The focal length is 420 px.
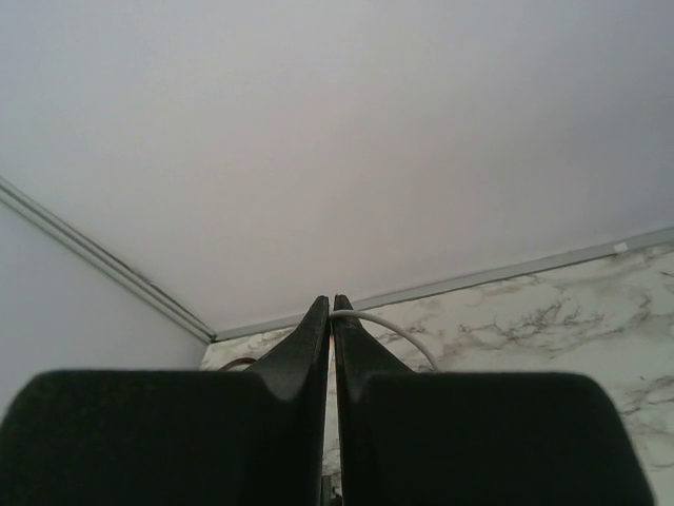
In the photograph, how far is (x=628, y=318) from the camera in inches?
20.74

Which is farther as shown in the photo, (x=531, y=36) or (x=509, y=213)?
(x=509, y=213)

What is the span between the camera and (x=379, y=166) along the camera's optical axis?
0.603 m

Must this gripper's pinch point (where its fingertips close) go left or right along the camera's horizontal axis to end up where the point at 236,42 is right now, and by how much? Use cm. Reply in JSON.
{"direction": "left", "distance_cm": 12.0}

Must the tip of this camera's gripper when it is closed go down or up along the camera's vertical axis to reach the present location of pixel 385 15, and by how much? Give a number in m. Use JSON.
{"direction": "up", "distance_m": 0.281}

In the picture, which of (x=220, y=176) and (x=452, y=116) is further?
(x=220, y=176)

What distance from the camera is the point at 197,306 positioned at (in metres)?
0.991

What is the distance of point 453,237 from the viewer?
2.238 ft

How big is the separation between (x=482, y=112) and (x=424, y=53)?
0.106m

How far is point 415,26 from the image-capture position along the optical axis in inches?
17.88

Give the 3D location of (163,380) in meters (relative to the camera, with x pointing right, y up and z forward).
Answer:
(-0.014, -0.010, 0.034)

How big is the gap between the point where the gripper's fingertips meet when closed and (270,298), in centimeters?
78.1

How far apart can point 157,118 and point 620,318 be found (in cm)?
69.9

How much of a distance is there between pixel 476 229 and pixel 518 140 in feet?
0.540

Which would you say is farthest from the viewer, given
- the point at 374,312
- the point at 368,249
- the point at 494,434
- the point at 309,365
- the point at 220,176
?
the point at 374,312

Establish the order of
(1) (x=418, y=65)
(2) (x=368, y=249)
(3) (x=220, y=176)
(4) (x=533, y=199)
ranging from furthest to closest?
(2) (x=368, y=249)
(3) (x=220, y=176)
(4) (x=533, y=199)
(1) (x=418, y=65)

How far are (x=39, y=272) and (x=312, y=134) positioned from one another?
0.613 m

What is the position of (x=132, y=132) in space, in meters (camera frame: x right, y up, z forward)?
(-0.320, 0.190, 0.634)

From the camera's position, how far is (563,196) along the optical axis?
58.8cm

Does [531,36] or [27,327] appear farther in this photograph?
[27,327]

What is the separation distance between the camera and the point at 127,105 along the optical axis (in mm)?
599

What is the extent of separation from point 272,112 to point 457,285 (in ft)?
1.379

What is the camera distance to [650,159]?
523 mm

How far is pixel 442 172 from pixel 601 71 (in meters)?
0.217

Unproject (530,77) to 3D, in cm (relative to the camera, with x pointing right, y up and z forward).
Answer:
(22.1, 20.5, 47.5)

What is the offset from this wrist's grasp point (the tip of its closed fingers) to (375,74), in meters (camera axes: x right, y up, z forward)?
(0.050, 0.238, 0.353)

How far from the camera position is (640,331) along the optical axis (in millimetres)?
509
